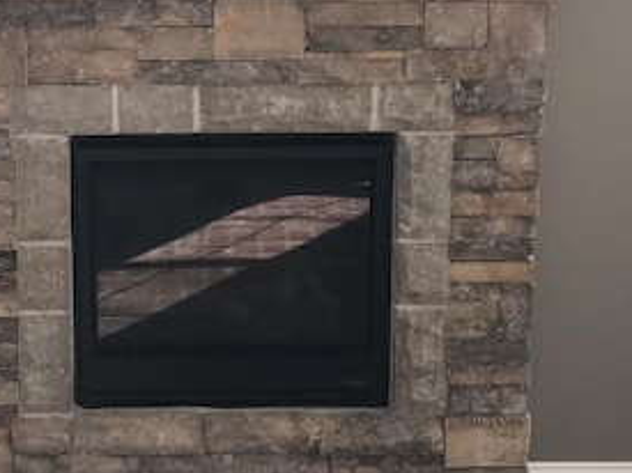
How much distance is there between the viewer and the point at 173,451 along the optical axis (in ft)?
8.89

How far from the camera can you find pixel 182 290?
8.73 feet

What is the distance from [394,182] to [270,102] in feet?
1.22

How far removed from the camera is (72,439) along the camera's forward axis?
2.68 metres

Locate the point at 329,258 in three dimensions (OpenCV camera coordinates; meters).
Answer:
(0.03, 0.05, 2.69)

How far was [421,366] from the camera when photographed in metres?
2.74

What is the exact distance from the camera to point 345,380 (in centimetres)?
274

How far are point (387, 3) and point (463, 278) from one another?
0.71 meters

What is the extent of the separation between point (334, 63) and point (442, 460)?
1053 mm

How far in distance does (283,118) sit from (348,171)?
0.21 metres

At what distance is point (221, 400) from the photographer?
8.92 ft

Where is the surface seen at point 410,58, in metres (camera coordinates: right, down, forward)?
(0.22, -0.43, 2.56)

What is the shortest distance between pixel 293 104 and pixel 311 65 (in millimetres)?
103

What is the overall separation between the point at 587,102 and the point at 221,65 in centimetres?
92

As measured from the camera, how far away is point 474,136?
104 inches

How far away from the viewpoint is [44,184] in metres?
2.54

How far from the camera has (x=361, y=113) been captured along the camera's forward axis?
2576 millimetres

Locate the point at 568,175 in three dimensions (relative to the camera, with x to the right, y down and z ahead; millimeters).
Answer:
(630, -156, 2744)
